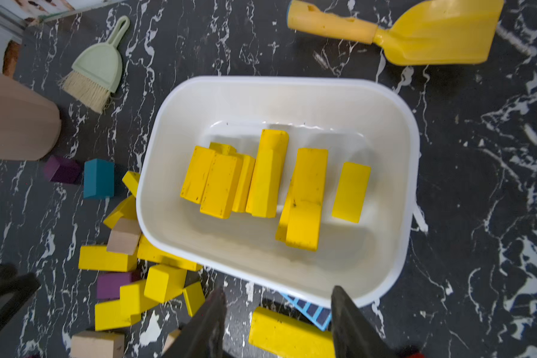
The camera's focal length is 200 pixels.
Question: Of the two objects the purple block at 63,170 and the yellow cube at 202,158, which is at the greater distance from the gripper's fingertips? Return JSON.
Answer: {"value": "purple block"}

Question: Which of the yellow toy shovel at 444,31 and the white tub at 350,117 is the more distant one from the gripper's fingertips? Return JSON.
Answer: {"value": "yellow toy shovel"}

